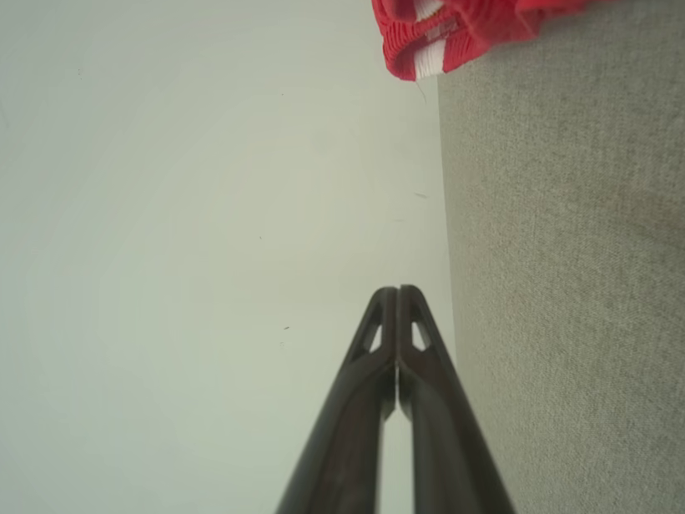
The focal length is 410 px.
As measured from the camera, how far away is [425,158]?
49.5cm

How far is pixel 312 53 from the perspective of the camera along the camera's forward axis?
0.44m

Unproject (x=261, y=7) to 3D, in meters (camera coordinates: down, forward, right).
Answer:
(-0.248, 0.421, -0.079)

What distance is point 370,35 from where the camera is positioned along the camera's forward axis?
43.6 cm

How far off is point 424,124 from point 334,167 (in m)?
0.12

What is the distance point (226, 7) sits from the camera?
0.42 m

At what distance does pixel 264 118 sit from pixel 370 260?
214 mm

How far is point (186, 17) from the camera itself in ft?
1.39

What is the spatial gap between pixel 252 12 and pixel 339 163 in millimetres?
173

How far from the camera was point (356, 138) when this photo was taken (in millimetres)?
481

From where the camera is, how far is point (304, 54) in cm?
44.2

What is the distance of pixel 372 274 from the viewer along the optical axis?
0.56 meters

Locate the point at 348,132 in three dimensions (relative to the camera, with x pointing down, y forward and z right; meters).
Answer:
(-0.143, 0.478, 0.008)

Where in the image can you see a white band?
(431, 52)
